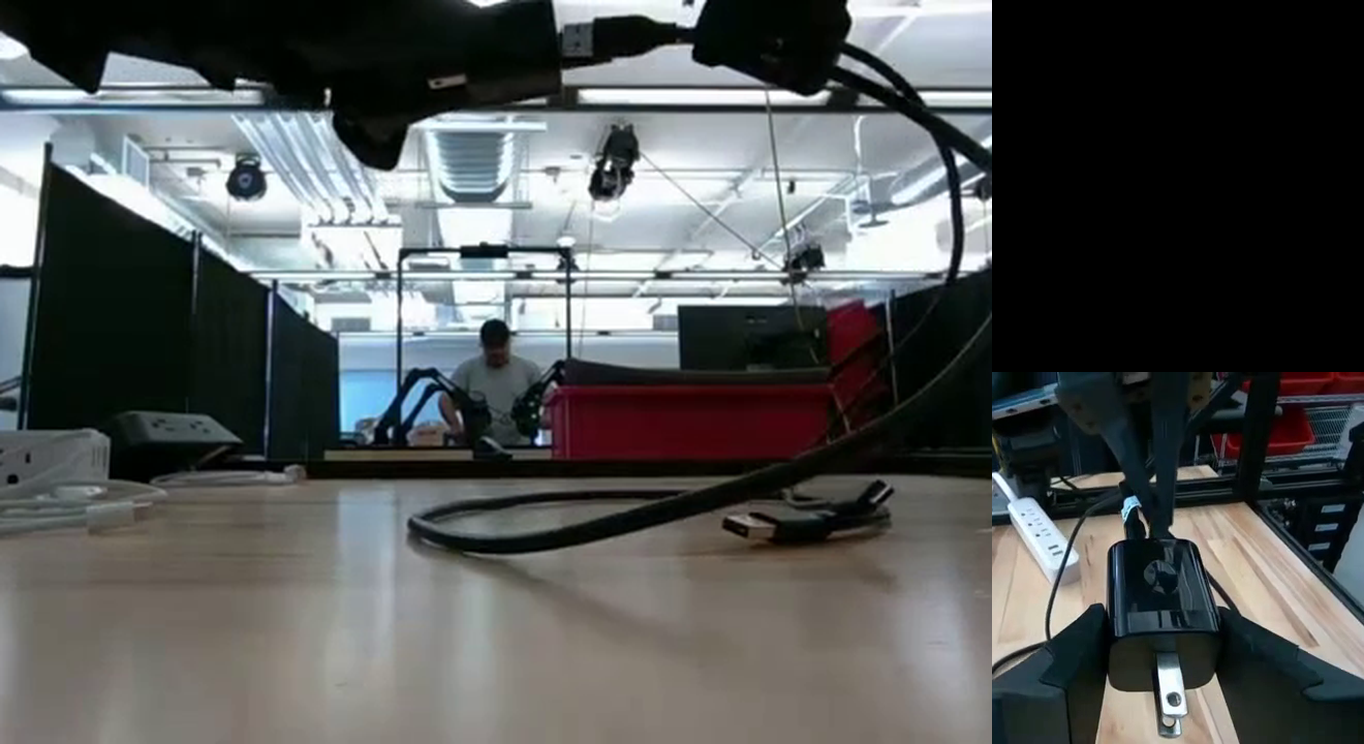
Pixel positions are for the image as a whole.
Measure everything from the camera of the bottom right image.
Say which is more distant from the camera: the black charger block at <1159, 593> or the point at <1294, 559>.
the point at <1294, 559>
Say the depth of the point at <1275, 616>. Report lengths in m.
0.390 metres
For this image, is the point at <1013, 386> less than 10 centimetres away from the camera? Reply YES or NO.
NO
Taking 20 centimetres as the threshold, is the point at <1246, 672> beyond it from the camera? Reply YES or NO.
NO
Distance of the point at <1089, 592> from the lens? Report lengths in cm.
40.0 centimetres
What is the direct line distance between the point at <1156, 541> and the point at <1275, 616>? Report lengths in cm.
31.0 centimetres
